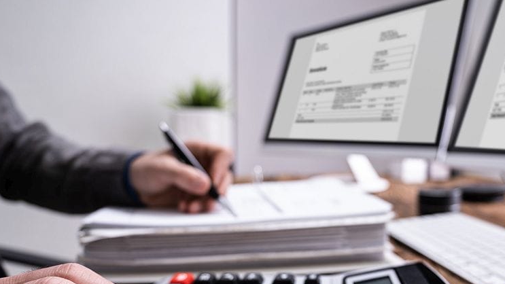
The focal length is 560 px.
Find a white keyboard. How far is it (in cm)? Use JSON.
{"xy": [491, 251], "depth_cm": 48.2}
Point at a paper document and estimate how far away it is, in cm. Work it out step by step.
Location: (254, 208)
Opposite edges: (83, 222), (387, 202)
Size in pixels = sqrt((387 - 83)**2 + (222 - 202)**2) = 305 px
Actual size ~ 27.8 cm
Depth = focal length * actual size / size in pixels = 560 * 27.8 / 305 = 51.0 cm
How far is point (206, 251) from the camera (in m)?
0.460
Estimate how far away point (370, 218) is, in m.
0.450
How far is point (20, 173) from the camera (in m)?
0.737
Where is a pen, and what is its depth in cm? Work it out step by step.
Location: (192, 163)
Opposite edges: (160, 123), (234, 216)
Size in pixels = sqrt((234 - 160)**2 + (216 - 123)**2) = 119 px
Actual size ~ 12.1 cm
Depth = focal length * actual size / size in pixels = 560 * 12.1 / 119 = 56.9 cm
